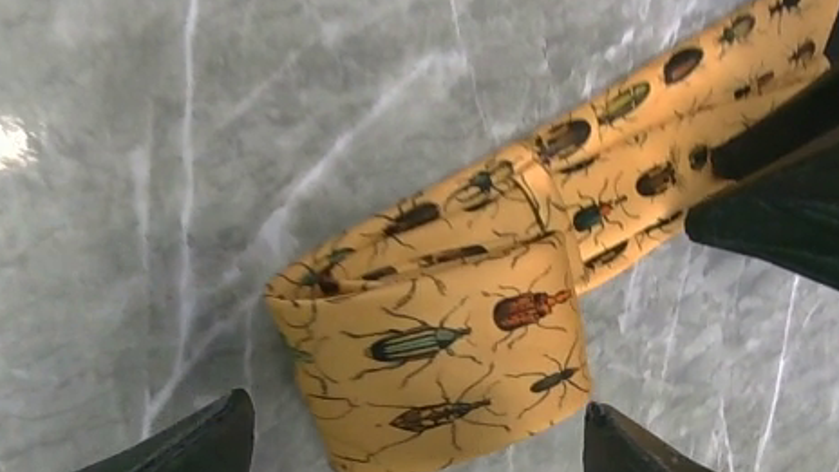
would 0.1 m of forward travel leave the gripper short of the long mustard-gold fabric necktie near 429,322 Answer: No.
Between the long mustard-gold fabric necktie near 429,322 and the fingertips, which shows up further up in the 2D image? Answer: The long mustard-gold fabric necktie near 429,322.
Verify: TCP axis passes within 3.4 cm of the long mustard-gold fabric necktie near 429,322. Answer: Yes.
